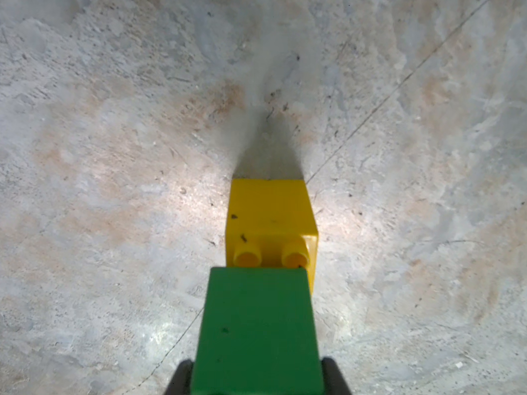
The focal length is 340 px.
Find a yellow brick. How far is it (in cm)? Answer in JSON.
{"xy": [268, 217], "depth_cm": 12.7}
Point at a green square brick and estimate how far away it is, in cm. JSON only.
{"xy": [257, 328], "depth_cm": 9.2}
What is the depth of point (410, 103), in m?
0.134
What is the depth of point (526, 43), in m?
0.124
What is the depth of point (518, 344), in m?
0.192
